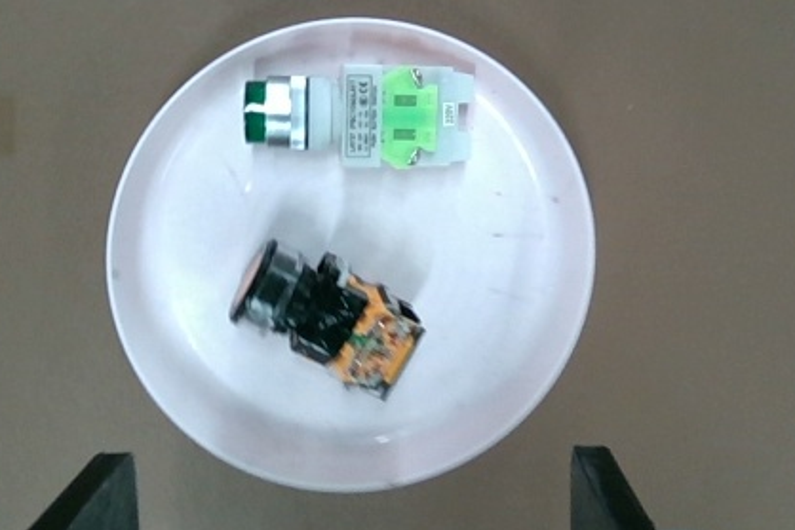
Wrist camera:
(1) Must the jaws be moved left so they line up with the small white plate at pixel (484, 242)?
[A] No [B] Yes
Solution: A
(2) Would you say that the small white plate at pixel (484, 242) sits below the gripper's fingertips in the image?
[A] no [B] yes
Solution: A
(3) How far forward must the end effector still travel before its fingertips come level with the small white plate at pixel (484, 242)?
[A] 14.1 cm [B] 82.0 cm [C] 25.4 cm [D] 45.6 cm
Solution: A
